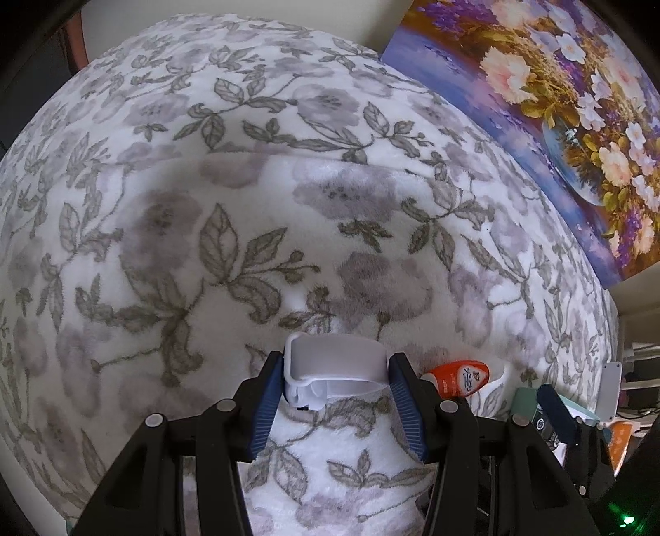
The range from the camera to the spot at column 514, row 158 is 25.9 cm.
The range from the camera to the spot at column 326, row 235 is 16.2 cm.
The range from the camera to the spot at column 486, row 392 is 17.0 cm.
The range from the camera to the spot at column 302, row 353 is 10.3 cm.
